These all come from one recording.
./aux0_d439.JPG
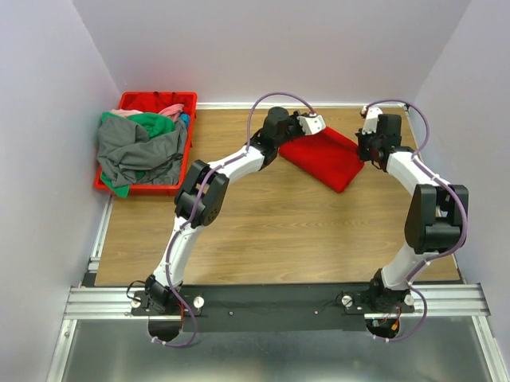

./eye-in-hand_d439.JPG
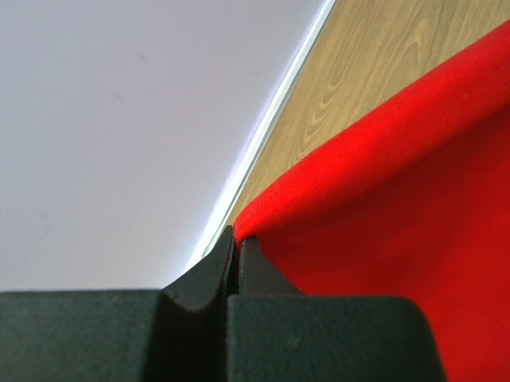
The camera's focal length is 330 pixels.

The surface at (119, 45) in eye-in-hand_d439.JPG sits thirty-one centimetres from the camera.
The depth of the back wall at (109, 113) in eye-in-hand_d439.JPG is thirty-two centimetres.
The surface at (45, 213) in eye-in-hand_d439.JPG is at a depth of thirty centimetres.
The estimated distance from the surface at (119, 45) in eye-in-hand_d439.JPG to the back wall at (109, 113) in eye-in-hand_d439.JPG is six centimetres.
